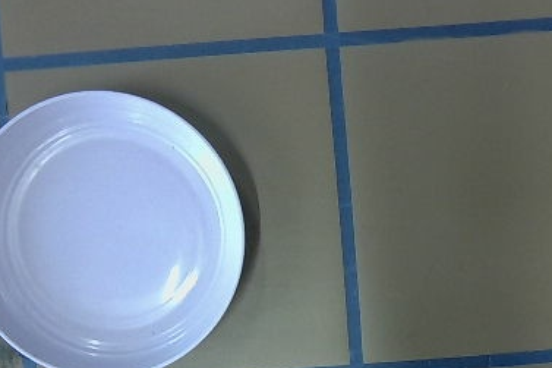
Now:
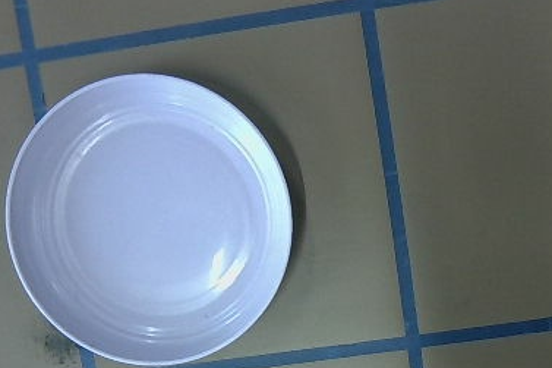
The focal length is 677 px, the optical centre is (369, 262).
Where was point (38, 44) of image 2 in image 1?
[6, 54]
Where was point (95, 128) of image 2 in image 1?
[56, 140]
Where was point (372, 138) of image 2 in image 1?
[329, 170]
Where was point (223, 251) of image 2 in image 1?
[175, 269]
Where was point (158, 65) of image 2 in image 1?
[123, 83]
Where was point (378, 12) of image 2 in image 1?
[343, 49]
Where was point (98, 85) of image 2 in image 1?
[62, 99]
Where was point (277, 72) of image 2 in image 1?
[240, 99]
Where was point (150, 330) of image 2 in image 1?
[95, 343]
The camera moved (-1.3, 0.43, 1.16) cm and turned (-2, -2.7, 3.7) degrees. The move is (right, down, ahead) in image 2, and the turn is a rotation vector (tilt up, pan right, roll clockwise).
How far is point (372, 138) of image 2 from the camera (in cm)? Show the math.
In image 1: (329, 170)
Lens distortion: small
With the camera's turn undone = (329, 170) rotated by (2, 2.7, -3.7) degrees = (354, 148)
Parallax in x = 354 − 372 = -18 px
Pixels from centre = 354 − 369 = -15 px
Depth = (focal length × move right − pixels from centre × move ahead) / parallax = (677 × (-1.3) − (-15) × 1.16) / (-18) = (-880.1 − (-17.4)) / (-18) = -862.7 / (-18) = 47.9 cm
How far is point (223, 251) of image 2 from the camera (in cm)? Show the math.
In image 1: (175, 269)
Lens distortion: small
With the camera's turn undone = (175, 269) rotated by (2, 2.7, -3.7) degrees = (209, 257)
Parallax in x = 209 − 223 = -14 px
Pixels from centre = 209 − 369 = -160 px
Depth = (focal length × move right − pixels from centre × move ahead) / parallax = (677 × (-1.3) − (-160) × 1.16) / (-14) = (-880.1 − (-185.6)) / (-14) = -694.5 / (-14) = 49.6 cm
